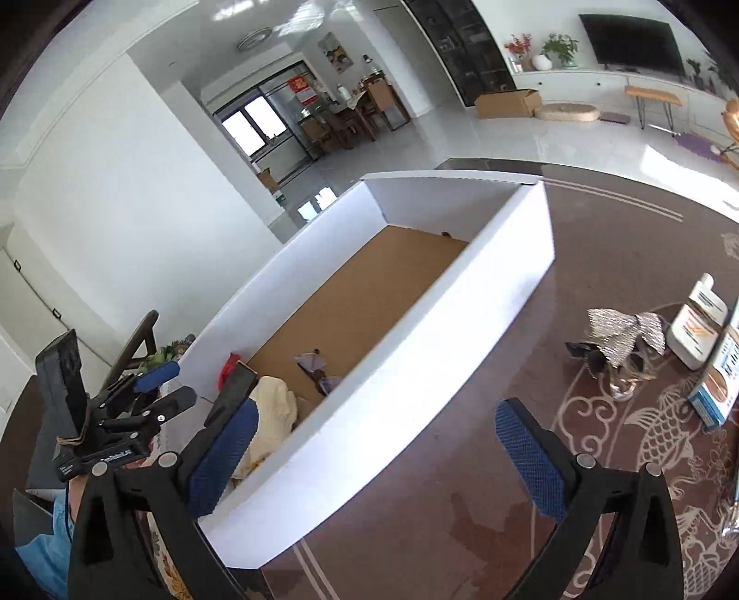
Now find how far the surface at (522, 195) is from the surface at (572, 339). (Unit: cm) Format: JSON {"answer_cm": 13}
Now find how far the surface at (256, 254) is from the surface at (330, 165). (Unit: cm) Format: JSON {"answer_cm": 262}
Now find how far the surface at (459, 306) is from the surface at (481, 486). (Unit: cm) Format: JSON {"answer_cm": 14}
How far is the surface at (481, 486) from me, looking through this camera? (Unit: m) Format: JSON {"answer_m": 0.18}
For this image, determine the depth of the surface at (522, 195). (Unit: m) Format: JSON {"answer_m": 0.20}
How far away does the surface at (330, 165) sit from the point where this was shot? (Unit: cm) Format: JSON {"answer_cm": 388}
